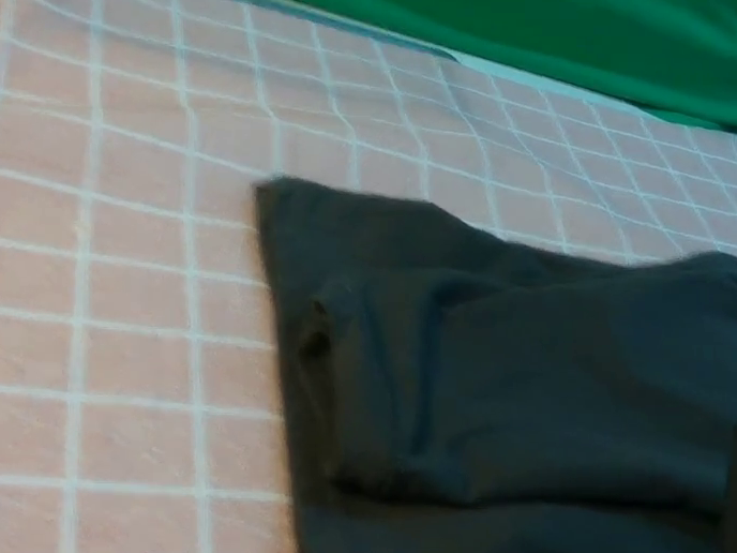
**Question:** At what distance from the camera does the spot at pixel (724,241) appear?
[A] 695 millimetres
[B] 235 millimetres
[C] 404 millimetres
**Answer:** [A] 695 millimetres

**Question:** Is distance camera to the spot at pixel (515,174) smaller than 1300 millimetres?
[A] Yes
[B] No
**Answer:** [A] Yes

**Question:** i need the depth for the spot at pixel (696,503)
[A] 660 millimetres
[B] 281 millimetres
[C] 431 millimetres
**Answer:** [C] 431 millimetres

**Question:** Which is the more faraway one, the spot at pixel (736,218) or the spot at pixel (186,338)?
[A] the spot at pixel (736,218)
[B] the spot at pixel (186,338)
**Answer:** [A] the spot at pixel (736,218)

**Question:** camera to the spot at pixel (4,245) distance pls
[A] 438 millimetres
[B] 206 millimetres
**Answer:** [A] 438 millimetres

